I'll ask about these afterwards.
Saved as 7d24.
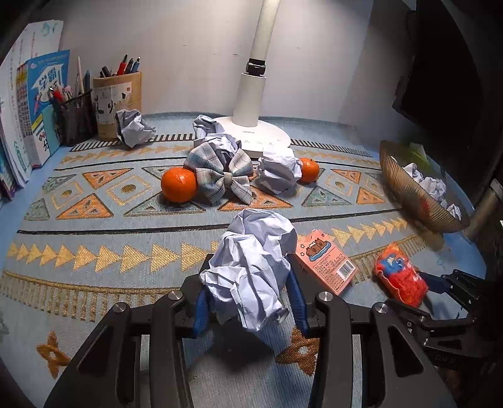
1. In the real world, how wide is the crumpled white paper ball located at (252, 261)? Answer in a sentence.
Side to side, the width of the crumpled white paper ball located at (252, 261) is about 4.3cm.
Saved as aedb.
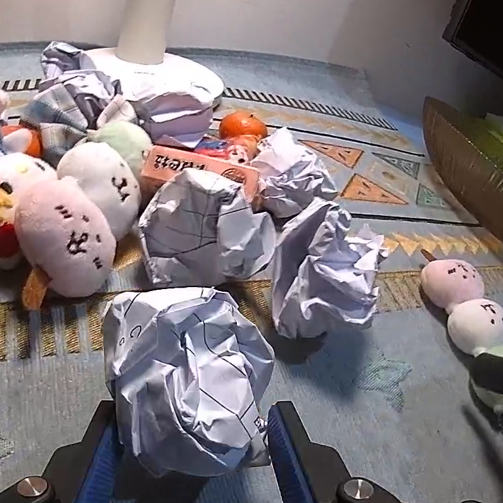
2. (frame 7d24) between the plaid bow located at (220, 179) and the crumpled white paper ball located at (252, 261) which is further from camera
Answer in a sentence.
Checking the plaid bow located at (220, 179) against the crumpled white paper ball located at (252, 261), the farther from the camera turns out to be the plaid bow.
